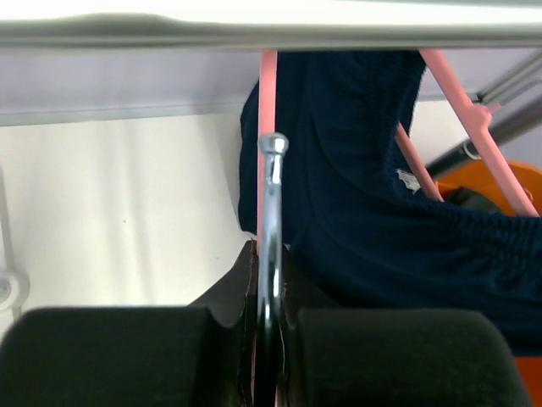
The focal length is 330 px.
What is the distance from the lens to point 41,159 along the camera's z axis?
527 millimetres

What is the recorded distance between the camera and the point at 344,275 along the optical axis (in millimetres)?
417

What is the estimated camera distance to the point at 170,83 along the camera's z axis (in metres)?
0.56

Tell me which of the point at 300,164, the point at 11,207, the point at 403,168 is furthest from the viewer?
the point at 11,207

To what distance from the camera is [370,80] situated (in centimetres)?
26.0

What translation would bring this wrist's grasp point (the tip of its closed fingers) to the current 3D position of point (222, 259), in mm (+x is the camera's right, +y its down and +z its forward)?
(-82, 70, 407)

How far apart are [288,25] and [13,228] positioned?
562mm

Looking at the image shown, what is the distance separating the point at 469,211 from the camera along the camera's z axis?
218mm

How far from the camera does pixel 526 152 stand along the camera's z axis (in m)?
0.80

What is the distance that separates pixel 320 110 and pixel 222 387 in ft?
0.95

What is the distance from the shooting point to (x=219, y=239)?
565 millimetres

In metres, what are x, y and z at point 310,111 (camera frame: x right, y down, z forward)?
(0.038, -0.096, 0.333)

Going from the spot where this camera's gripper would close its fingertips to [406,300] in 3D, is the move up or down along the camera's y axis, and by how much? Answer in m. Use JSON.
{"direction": "down", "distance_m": 0.077}

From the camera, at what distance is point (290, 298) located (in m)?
0.08

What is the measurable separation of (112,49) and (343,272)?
37.6 cm

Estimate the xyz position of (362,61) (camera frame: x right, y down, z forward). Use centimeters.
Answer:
(7.2, -11.5, 26.0)

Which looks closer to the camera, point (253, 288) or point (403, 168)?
point (253, 288)

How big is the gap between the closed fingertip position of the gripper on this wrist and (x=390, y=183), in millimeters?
138

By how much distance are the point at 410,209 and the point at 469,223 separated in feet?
0.18

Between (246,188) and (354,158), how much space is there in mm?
262

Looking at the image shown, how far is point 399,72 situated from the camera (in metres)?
0.25

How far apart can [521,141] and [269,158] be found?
3.142 feet

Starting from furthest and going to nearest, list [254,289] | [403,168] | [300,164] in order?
[300,164], [403,168], [254,289]

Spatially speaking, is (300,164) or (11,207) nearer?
(300,164)

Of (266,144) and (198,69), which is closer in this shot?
(266,144)

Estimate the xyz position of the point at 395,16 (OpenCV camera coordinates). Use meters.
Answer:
(0.040, -0.062, 0.106)

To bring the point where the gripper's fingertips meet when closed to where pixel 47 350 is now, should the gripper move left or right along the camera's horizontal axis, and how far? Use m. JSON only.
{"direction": "left", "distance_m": 0.019}
